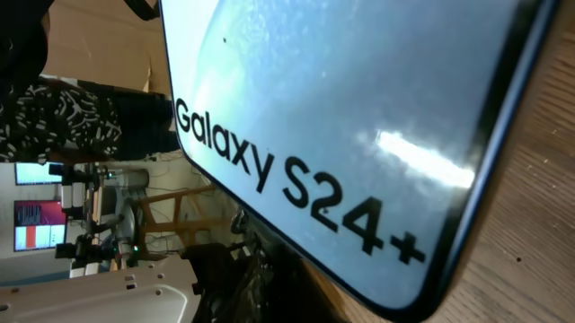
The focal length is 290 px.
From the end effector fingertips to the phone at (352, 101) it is 2.8 in.
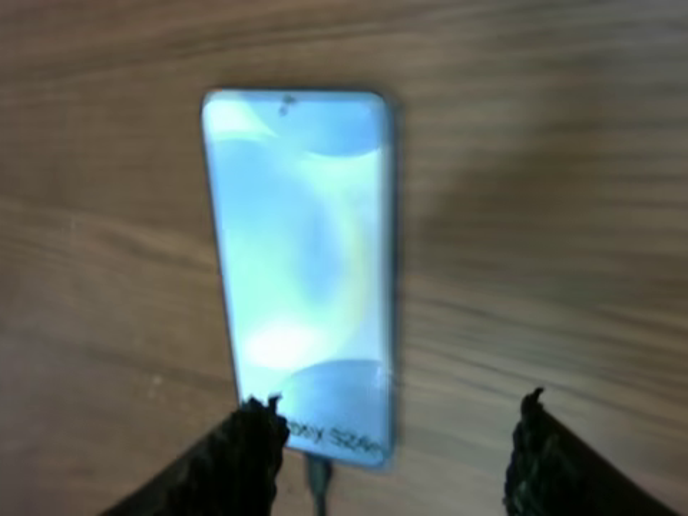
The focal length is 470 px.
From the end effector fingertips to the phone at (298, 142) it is 4.1 in.
